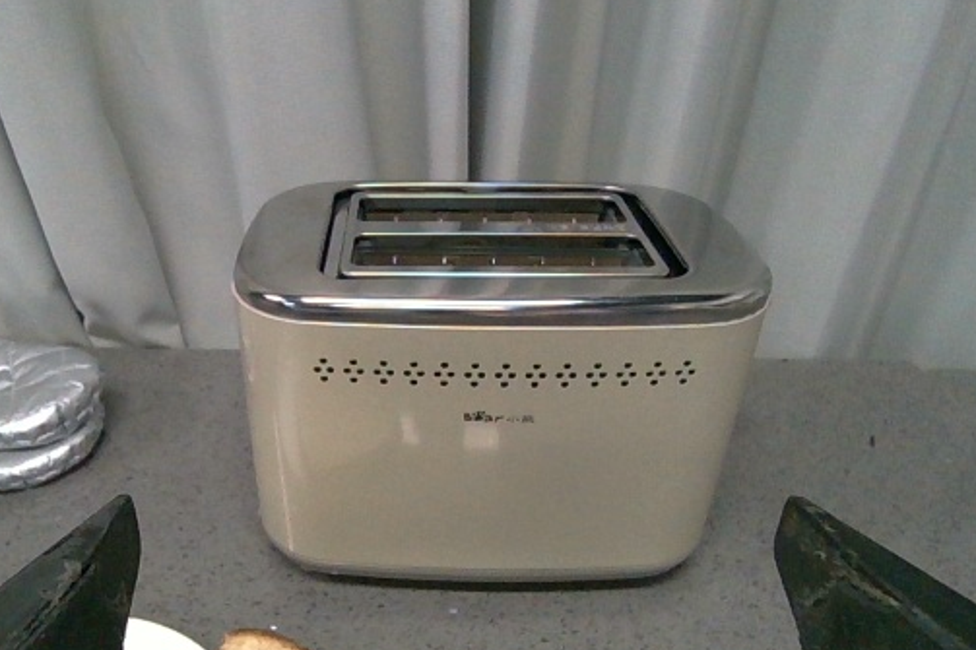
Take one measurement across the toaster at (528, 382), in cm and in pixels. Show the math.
Physical size ≈ 23.0 cm
Edges: (245, 382), (744, 382)
Size in pixels = 744 − 245 = 499 px
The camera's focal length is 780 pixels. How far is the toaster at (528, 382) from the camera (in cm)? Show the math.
Distance = focal length × physical size / size in pixels = 780 × 23.0 / 499 = 36.0 cm
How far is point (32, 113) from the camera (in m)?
0.515
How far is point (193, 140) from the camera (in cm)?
57.9
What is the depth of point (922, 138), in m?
0.540
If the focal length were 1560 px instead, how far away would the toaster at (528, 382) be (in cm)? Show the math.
Distance = focal length × physical size / size in pixels = 1560 × 23.0 / 499 = 71.9 cm
